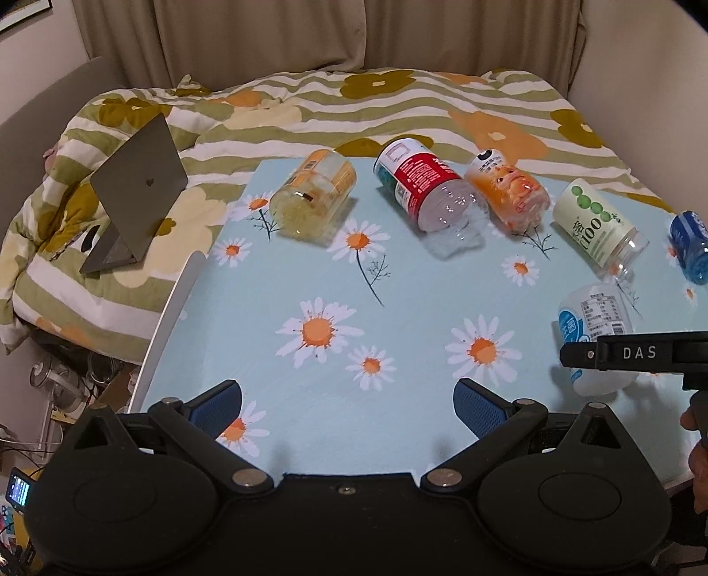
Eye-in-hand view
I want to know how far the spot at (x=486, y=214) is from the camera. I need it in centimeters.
32.4 centimeters
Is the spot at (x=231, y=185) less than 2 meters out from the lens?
Yep
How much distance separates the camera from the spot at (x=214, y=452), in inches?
2.7 inches
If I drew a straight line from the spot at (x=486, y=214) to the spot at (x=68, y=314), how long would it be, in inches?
33.9 inches
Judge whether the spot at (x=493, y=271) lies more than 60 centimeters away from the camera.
Nope
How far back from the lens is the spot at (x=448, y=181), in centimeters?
26.6 centimeters
